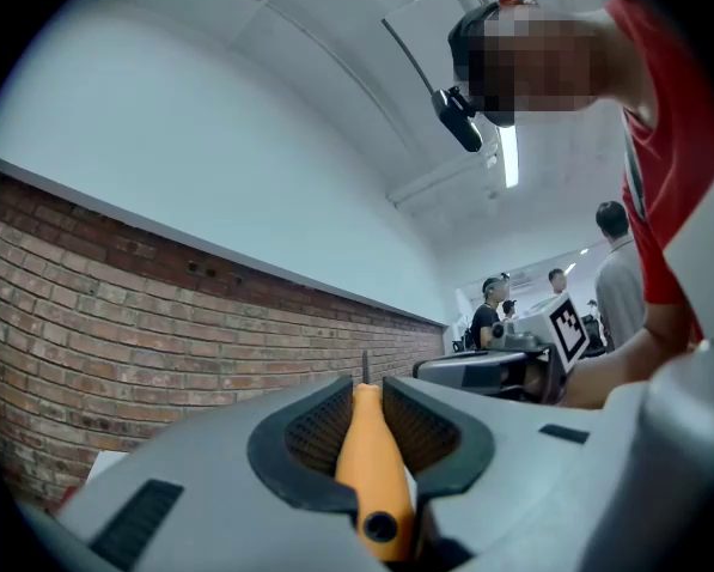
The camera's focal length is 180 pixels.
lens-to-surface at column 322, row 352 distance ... 956 mm
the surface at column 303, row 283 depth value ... 921 mm
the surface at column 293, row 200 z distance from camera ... 907 mm
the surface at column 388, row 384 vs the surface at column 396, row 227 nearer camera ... The surface at column 388, row 384
